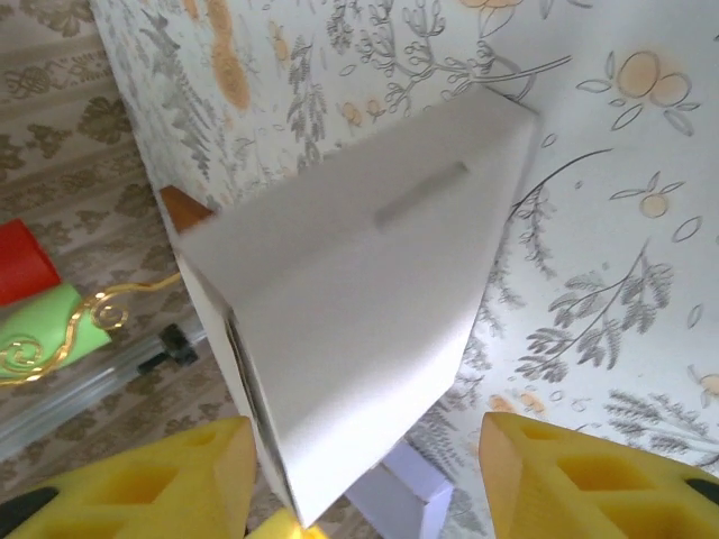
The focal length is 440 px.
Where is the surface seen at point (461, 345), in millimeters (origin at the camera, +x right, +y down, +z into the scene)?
(57, 44, 256)

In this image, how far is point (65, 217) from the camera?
603 mm

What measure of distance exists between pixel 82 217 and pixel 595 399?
2.209 ft

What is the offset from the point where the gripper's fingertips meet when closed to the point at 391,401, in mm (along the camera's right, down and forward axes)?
(13, 29, 120)

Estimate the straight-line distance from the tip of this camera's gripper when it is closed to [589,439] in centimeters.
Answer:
4.3

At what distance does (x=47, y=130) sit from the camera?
518 millimetres

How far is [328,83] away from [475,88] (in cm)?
9.4

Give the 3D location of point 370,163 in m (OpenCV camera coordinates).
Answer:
(0.002, -0.032, 0.134)

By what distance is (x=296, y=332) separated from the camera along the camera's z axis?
0.12 metres

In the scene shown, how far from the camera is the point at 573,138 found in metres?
0.15

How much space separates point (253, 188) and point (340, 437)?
0.26m

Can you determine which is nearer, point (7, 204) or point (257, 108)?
point (257, 108)

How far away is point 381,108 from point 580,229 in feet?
0.36

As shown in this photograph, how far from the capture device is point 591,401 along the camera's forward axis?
8.31 inches

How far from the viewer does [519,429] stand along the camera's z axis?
0.265 feet

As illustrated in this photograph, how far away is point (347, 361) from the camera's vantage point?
150mm

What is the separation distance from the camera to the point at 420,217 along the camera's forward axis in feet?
0.43

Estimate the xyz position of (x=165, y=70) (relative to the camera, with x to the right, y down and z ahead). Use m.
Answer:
(-0.177, -0.179, 0.391)

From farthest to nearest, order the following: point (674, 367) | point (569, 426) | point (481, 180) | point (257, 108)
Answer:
point (257, 108) > point (569, 426) > point (674, 367) > point (481, 180)

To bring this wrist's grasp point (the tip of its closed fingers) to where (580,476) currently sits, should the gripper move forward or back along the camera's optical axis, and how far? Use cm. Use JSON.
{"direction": "back", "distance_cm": 2.1}

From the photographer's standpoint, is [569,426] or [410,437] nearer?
[569,426]

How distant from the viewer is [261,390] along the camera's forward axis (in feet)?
0.40

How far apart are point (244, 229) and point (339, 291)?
0.03 m

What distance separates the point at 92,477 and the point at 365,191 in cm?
9.0

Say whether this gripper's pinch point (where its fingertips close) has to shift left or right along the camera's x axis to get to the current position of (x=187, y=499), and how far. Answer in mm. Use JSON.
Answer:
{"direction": "left", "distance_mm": 26}

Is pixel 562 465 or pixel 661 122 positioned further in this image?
pixel 661 122

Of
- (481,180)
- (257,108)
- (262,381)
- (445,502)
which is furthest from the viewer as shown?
(445,502)
